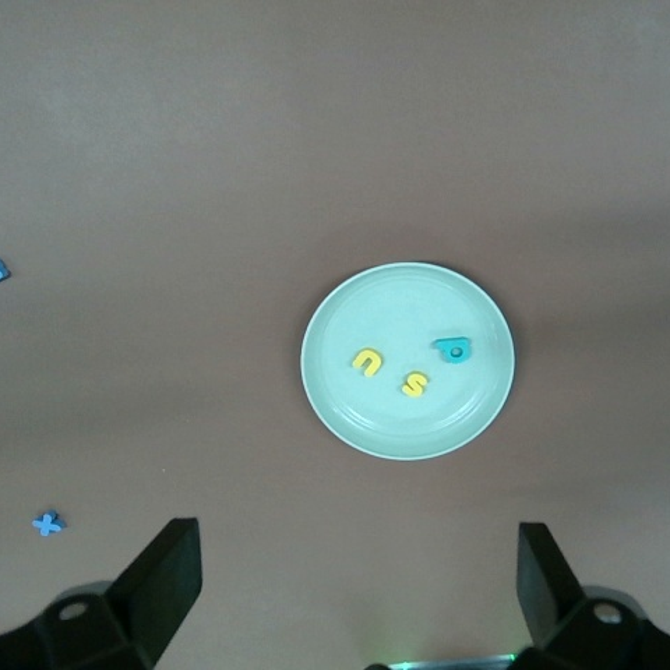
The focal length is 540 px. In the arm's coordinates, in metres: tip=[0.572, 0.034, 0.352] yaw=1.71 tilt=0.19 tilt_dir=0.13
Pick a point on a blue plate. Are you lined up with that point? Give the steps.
Blue plate: pixel (406, 356)
Spot straight below the gripper: (384, 286)
Offset right in the picture ≈ 0.020 m
Offset up in the picture ≈ -0.071 m
Picture right, in the arm's axes = (cos(yaw), sin(yaw)) = (cos(1.71), sin(1.71)) = (-0.139, 0.990)
Picture up, in the arm's axes = (-sin(yaw), cos(yaw)) = (-0.990, -0.139)
Move = offset right × picture right + offset up × picture up = 0.020 × (-0.139, 0.990) + (-0.071) × (-0.990, -0.139) = (0.068, 0.030) m
Goal = tip + move = (0.572, 0.034) + (0.068, 0.030) = (0.640, 0.064) m
Length of the move = √(0.068² + 0.030²) = 0.074 m
Lined up (within 0.02 m)? 0.074 ≥ 0.02, so no
